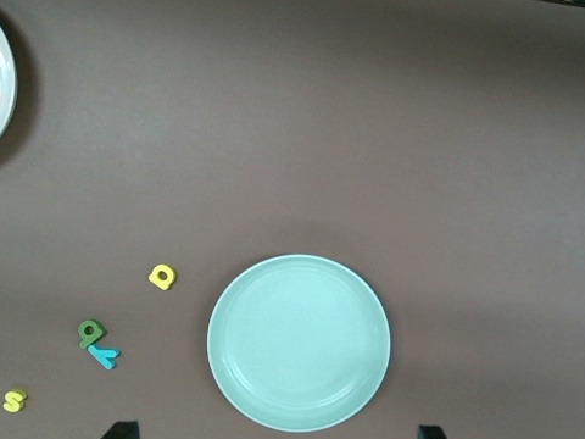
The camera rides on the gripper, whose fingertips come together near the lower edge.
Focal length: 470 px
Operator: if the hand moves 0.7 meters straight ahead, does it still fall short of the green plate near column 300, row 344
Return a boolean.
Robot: false
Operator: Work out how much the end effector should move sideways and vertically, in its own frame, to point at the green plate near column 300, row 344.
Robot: left 0.001 meters, then down 0.074 meters
